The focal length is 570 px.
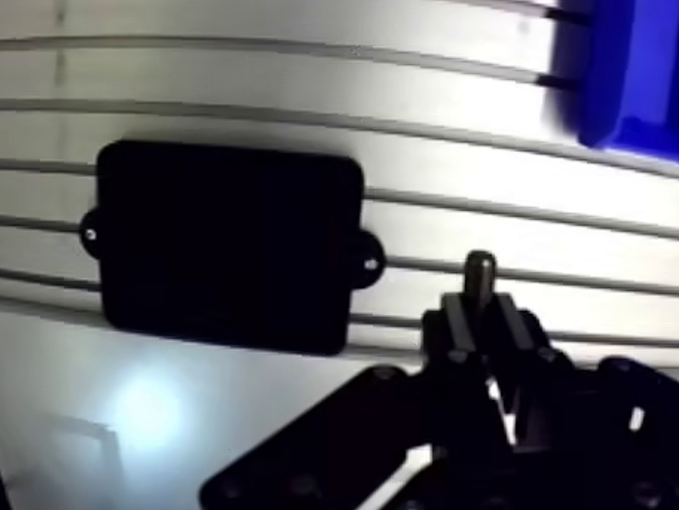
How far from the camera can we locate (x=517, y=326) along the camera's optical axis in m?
0.152

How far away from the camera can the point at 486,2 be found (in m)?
0.365

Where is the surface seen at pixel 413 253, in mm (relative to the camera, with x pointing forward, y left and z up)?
(425, -56, 1)

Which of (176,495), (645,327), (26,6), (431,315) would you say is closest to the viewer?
(431,315)

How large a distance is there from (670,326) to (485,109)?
0.255 meters

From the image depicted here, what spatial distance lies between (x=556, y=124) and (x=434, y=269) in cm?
14.4

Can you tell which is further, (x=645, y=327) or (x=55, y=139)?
(x=645, y=327)

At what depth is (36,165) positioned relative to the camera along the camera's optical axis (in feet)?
1.379

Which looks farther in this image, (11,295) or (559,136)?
(11,295)

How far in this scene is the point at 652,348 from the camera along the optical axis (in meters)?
0.446

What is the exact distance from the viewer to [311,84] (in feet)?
1.268

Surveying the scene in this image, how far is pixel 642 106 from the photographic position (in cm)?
37.5

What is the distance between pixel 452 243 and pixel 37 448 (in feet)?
1.488

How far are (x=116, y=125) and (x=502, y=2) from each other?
0.977 ft

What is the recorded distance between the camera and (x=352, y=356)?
44.9 cm

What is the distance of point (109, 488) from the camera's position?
1.685 ft

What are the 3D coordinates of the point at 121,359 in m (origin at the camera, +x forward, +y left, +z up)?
(0.460, 0.188, -0.088)

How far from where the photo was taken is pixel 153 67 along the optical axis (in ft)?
1.269

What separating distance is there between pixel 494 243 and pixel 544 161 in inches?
2.86

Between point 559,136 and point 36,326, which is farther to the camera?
point 36,326

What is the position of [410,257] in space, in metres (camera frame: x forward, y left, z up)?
(0.432, -0.054, -0.002)

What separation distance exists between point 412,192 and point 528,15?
156 mm

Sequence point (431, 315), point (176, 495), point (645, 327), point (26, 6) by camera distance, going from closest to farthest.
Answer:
point (431, 315)
point (26, 6)
point (645, 327)
point (176, 495)
